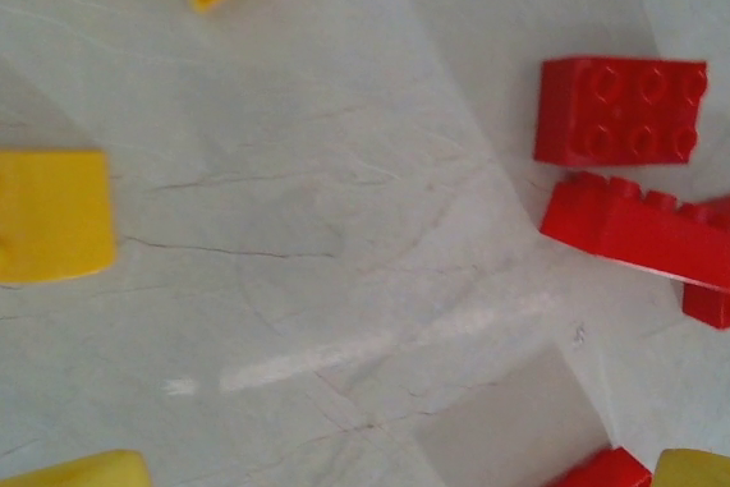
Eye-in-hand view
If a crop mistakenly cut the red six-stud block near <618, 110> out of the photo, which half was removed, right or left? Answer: right
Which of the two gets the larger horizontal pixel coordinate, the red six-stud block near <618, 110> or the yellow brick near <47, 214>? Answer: the red six-stud block
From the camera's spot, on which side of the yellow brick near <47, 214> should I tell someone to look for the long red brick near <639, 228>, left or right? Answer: right
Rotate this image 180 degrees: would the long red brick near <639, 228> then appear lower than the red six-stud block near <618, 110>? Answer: no
